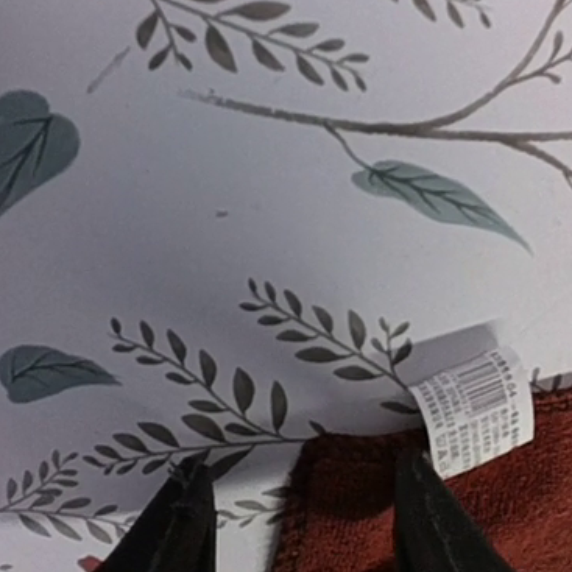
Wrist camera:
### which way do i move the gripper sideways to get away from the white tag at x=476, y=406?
left

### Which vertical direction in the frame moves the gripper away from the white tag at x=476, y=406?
down

